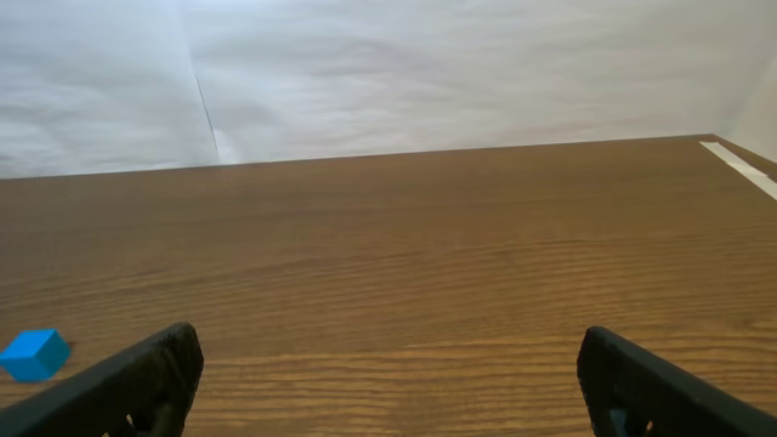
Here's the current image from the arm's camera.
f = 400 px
<question>To point my fingers straight at the small blue cube at (x=37, y=353), up or down in my image?
1) up
2) down</question>
<answer>2</answer>
<question>The small blue cube at (x=37, y=353) — how far ahead of the fingertips along the approach axis?
1) 132 millimeters
2) 62 millimeters
3) 29 millimeters</question>
<answer>1</answer>
<question>Is the gripper more to the left than the small blue cube at (x=37, y=353) is?
1) No
2) Yes</question>
<answer>1</answer>
